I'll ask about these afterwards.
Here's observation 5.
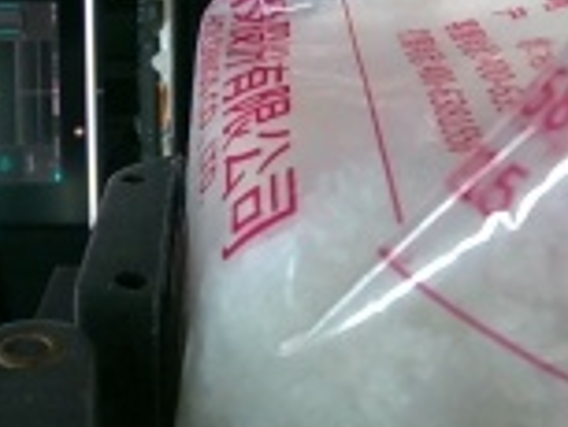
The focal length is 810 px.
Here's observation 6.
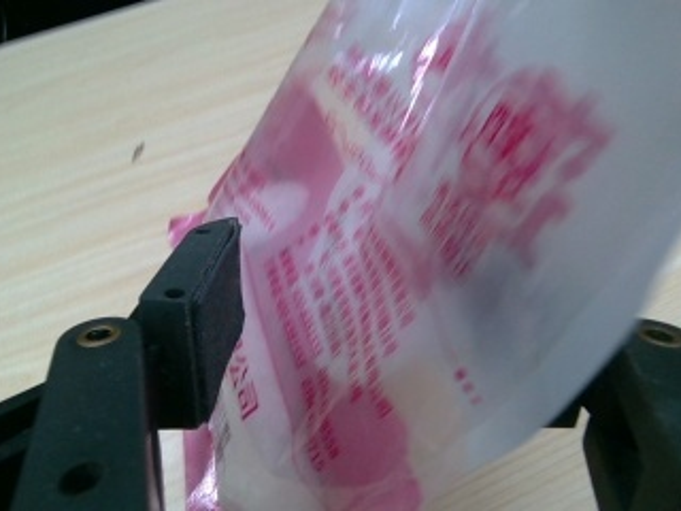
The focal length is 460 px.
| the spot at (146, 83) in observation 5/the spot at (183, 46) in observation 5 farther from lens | The spot at (146, 83) in observation 5. |
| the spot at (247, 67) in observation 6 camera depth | 0.31 m. |
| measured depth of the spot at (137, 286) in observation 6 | 0.20 m. |
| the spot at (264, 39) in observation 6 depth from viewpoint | 0.33 m. |
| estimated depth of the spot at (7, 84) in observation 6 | 0.33 m. |
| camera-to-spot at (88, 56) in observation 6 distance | 0.35 m. |
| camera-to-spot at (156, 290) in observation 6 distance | 0.08 m. |
